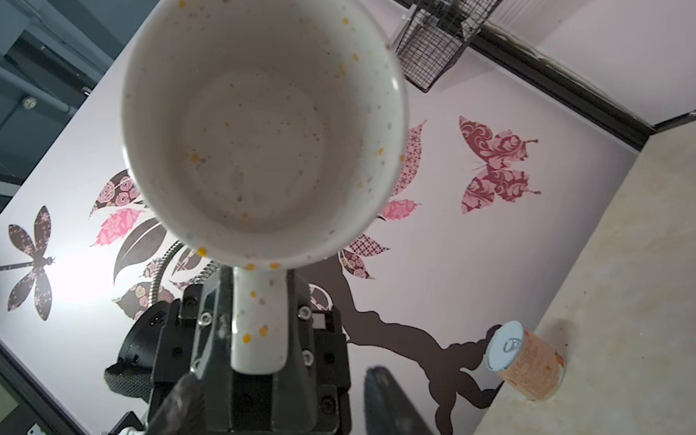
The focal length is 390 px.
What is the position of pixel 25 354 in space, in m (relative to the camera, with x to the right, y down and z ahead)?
(-0.636, 0.256, 0.696)

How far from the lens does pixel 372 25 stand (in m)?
0.122

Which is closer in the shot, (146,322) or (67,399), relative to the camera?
(146,322)

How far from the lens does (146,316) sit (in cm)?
27.8

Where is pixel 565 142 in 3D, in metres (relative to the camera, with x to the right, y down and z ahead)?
(0.397, -0.138, 0.794)

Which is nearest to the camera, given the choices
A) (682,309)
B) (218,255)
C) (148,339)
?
(218,255)

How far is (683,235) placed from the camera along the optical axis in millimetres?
547

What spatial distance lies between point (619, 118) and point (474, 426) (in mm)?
569

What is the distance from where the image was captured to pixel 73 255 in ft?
2.350

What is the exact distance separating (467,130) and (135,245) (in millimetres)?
691

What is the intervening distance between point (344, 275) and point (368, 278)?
45 mm

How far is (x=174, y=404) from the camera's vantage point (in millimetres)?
79

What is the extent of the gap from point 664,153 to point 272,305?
2.449 ft

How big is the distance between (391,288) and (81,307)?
0.605 metres

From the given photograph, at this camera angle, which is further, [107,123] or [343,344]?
[107,123]

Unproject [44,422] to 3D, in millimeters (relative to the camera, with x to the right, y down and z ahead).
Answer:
(-558, 353, 669)

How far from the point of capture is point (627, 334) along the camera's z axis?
1.752 feet

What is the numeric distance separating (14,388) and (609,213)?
42.54 inches

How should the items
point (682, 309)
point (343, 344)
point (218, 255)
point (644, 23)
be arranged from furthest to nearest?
point (644, 23) → point (682, 309) → point (343, 344) → point (218, 255)

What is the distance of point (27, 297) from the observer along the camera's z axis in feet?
2.309

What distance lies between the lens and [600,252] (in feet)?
2.178

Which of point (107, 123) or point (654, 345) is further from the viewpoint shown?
point (107, 123)

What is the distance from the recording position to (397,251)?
76.5cm
